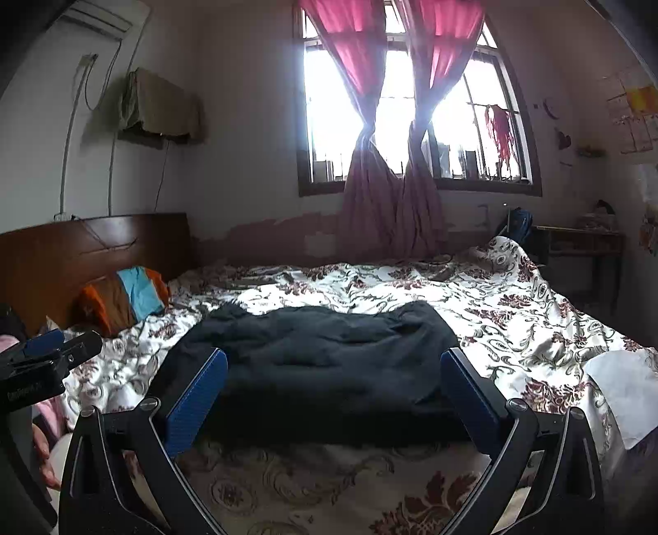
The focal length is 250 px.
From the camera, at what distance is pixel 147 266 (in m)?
1.164

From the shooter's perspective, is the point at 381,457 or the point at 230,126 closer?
the point at 381,457

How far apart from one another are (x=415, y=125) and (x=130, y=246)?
1.847m

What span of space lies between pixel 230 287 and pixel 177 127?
1192 mm

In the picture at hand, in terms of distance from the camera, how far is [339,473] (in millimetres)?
254

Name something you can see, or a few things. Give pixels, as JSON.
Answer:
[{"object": "window", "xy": [408, 115]}]

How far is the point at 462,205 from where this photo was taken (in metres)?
1.414

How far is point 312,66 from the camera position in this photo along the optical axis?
53.23 inches

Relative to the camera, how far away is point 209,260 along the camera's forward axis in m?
1.737

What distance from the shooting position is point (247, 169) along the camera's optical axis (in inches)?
61.61

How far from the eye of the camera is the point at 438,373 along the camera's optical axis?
0.969ft

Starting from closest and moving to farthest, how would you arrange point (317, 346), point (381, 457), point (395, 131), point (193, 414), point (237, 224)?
point (193, 414)
point (381, 457)
point (317, 346)
point (395, 131)
point (237, 224)

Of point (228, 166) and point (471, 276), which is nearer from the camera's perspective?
point (471, 276)

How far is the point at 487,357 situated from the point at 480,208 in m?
1.362

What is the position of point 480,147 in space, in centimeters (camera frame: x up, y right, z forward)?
(91.5, 105.4, 137.9)

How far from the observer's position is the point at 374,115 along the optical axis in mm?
1370

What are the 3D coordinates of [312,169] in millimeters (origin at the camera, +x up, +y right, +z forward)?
(709, -114, 1551)

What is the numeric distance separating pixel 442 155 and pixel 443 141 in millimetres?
105
